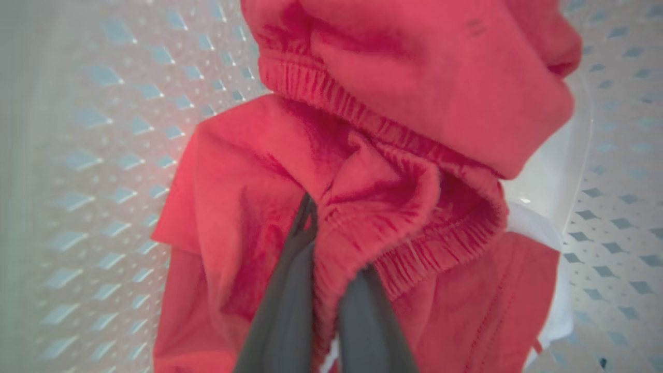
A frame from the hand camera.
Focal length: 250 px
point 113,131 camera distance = 3.4 inches
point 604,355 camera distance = 3.8 inches
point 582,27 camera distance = 4.4 inches
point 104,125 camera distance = 3.3 inches
